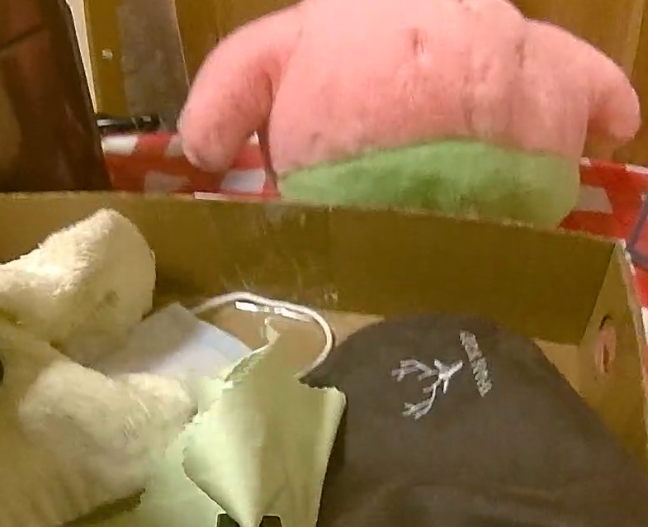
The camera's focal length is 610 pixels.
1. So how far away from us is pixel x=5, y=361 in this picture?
Approximately 7.1 in
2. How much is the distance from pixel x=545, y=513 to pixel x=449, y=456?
Approximately 1.5 in
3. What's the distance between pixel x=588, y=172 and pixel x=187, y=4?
Approximately 11.1 in
